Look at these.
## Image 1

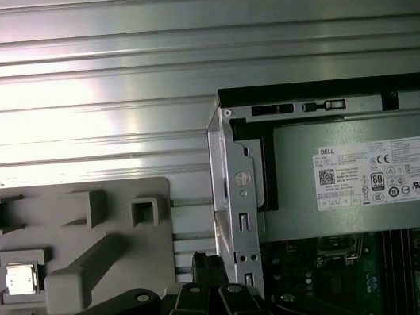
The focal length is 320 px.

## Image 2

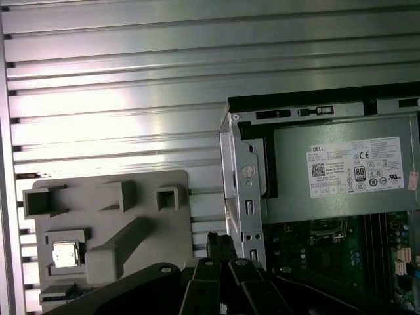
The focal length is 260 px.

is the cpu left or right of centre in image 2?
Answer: left
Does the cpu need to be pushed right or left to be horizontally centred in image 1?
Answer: right
